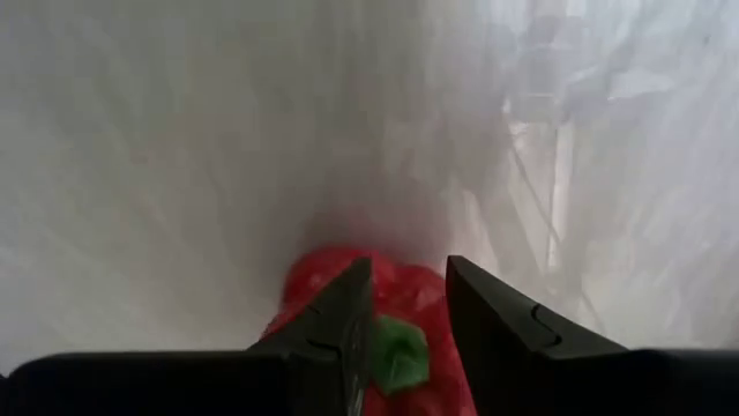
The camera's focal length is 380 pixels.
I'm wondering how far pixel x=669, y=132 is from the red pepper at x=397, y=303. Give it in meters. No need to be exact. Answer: That's roughly 0.10 meters.
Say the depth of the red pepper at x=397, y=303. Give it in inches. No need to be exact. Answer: The red pepper at x=397, y=303 sits about 5 inches away.
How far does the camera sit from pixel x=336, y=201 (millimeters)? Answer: Its depth is about 129 millimeters.
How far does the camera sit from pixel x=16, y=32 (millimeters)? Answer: Pixel x=16, y=32 sits about 104 millimeters away.
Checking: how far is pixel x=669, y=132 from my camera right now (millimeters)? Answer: Roughly 108 millimeters.
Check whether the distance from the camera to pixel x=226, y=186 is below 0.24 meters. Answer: yes
